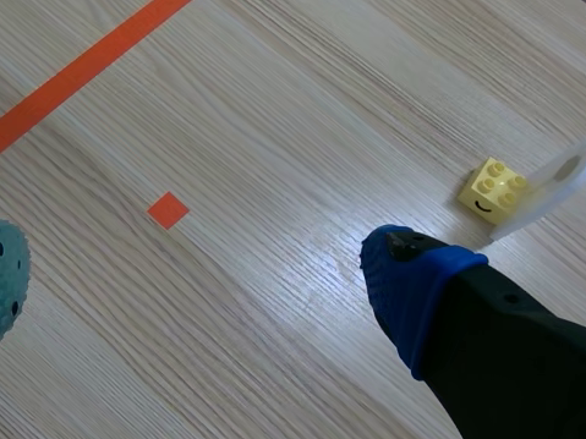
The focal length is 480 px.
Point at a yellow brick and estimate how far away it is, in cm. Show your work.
Location: (494, 188)
Endpoints: (479, 214), (508, 169)
Size in pixels = √((508 - 479)² + (214 - 169)²) = 54 px
Real size ≈ 3.8 cm
Depth = focal length × real size / size in pixels = 480 × 3.8 / 54 = 33.8 cm
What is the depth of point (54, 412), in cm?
26.5
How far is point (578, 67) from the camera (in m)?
0.406
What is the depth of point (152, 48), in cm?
35.3
